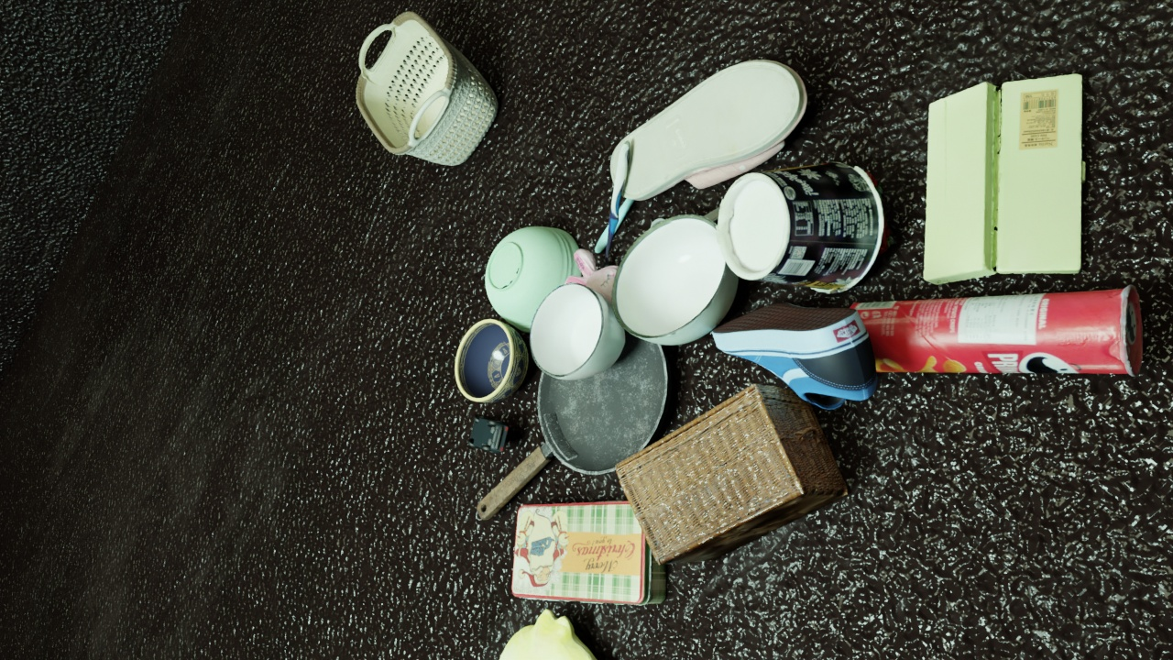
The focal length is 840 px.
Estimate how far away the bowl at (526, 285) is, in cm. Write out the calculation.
Opposite edges: (567, 232), (496, 313)
True size parallel to the image plane ~ 14.6 cm
Apparent size = sqrt((567 - 496)**2 + (313 - 232)**2) = 108 px
Distance from the camera = focal length * true size / apparent size = 840 * 14.6 / 108 = 113.6 cm
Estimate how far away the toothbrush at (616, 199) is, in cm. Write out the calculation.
Opposite edges: (619, 143), (607, 257)
True size parallel to the image plane ~ 14.4 cm
Apparent size = sqrt((619 - 607)**2 + (257 - 143)**2) = 115 px
Distance from the camera = focal length * true size / apparent size = 840 * 14.4 / 115 = 105.2 cm
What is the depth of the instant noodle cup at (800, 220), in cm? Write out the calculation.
Opposite edges: (716, 228), (885, 228)
True size parallel to the image plane ~ 16.8 cm
Apparent size = 885 - 716 = 169 px
Distance from the camera = focal length * true size / apparent size = 840 * 16.8 / 169 = 83.5 cm
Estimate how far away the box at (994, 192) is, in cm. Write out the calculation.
Opposite edges: (1004, 82), (1003, 273)
True size parallel to the image plane ~ 17.6 cm
Apparent size = sqrt((1004 - 1003)**2 + (273 - 82)**2) = 191 px
Distance from the camera = focal length * true size / apparent size = 840 * 17.6 / 191 = 77.4 cm
